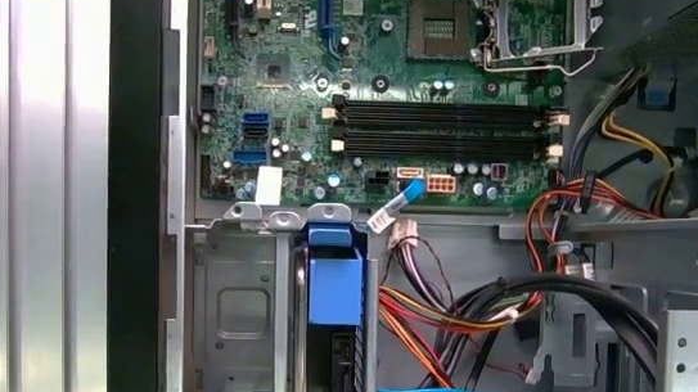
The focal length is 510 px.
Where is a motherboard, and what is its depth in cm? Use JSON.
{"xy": [366, 66], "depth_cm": 33.7}
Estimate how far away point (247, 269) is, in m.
0.354
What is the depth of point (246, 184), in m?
0.332
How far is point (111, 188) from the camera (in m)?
0.183
